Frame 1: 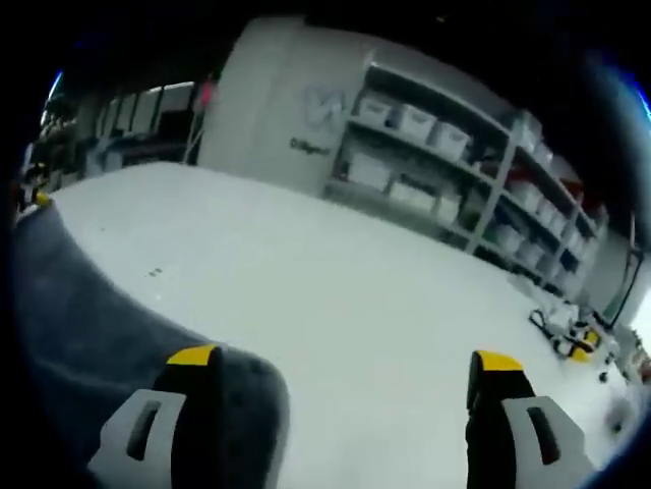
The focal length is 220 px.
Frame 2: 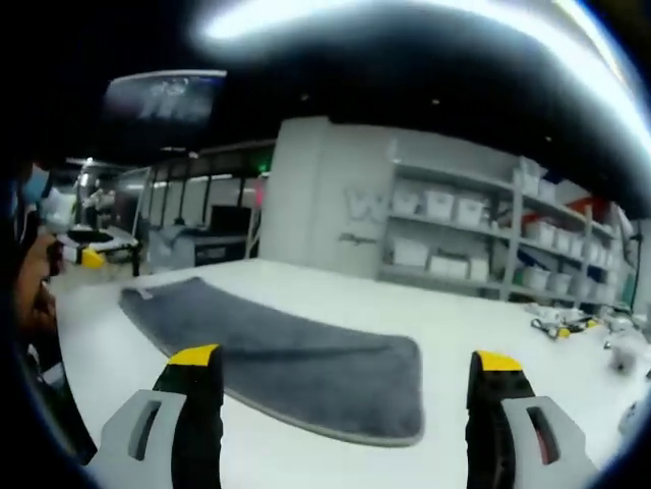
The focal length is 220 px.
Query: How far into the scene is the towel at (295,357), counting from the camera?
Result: 34.2 cm
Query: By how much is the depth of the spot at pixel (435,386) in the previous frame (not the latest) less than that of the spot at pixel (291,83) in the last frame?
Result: 186.7 cm
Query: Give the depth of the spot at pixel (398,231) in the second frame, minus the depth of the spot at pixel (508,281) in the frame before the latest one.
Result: 206.6 cm
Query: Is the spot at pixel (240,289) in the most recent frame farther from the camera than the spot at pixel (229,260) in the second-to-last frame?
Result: Yes
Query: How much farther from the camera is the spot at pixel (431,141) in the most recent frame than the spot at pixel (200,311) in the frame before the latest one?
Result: 232.7 cm
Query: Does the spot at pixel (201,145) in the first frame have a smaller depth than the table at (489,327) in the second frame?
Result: No
